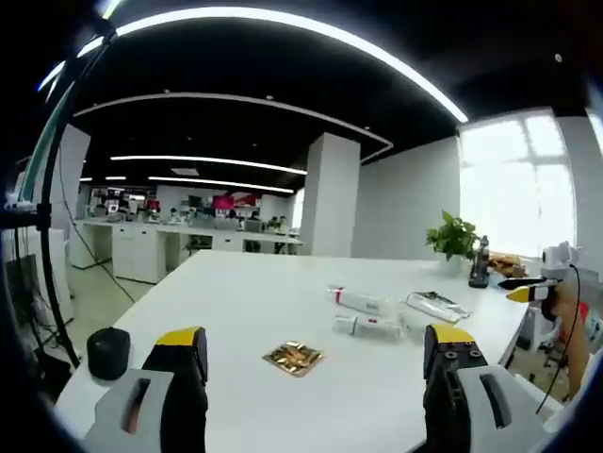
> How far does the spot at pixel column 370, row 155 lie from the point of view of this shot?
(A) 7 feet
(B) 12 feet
B
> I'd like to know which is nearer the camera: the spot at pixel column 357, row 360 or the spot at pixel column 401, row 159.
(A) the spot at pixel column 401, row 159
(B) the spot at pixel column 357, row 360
B
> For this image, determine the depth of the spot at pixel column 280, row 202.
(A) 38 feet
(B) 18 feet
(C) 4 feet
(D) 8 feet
B
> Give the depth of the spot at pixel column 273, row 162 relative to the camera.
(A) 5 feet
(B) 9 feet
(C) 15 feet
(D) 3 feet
C
